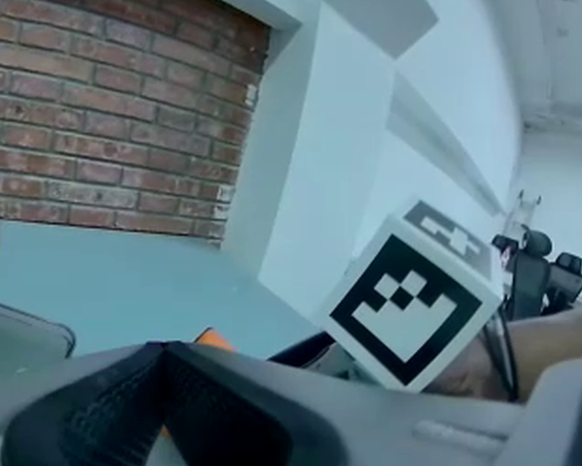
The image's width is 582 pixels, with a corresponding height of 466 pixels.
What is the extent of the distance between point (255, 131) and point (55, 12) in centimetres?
62.5

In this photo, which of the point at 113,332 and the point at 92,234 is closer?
the point at 113,332

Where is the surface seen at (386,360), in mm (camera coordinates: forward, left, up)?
(140, -48, -60)

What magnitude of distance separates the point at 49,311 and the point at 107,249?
0.873 ft

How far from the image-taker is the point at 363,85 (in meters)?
0.86

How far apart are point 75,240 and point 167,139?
0.35 meters

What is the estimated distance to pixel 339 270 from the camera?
107.3 cm

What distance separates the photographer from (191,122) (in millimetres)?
692

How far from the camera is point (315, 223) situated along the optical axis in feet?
2.89

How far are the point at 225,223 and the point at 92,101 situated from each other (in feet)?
1.76

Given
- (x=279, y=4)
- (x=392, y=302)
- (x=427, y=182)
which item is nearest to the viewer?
(x=392, y=302)

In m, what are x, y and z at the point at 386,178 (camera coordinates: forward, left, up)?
(1.511, -0.489, 0.263)

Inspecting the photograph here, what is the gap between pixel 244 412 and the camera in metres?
0.07

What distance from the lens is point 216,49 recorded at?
671mm

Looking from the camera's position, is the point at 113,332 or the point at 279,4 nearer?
the point at 113,332

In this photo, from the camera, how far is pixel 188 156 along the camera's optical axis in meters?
0.72

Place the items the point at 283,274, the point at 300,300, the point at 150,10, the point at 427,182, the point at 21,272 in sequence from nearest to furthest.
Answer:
the point at 21,272 → the point at 150,10 → the point at 283,274 → the point at 300,300 → the point at 427,182

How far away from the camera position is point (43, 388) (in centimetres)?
5.2

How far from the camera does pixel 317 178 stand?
0.82m

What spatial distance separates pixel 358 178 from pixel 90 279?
0.84 meters

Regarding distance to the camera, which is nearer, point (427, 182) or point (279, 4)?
point (279, 4)

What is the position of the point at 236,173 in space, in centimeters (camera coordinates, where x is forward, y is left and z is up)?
(85.6, 15.8, 18.4)

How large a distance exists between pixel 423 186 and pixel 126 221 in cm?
180.9
